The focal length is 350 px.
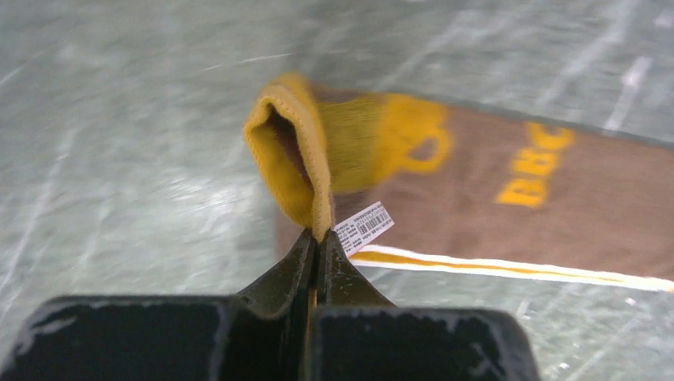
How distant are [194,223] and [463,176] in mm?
197

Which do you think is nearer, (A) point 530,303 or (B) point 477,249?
(B) point 477,249

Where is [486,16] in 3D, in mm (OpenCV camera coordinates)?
(95, -111, 220)

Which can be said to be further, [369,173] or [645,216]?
[645,216]

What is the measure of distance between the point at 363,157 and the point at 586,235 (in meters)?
0.210

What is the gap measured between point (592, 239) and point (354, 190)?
217 millimetres

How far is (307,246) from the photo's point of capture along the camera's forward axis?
11.5 centimetres

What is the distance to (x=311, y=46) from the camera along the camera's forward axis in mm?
212

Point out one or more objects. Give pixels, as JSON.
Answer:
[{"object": "strip", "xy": [294, 151]}, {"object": "white label", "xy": [363, 227]}]

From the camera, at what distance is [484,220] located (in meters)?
0.269

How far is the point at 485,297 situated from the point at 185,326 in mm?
329

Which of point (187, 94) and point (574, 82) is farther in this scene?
point (574, 82)

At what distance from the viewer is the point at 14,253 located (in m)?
0.236

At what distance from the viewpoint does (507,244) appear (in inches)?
11.10

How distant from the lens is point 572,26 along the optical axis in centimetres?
22.9

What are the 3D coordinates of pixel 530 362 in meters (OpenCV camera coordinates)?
(0.018, 0.016, 0.031)

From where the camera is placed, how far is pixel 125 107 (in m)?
0.211

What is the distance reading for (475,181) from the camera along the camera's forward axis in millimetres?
254
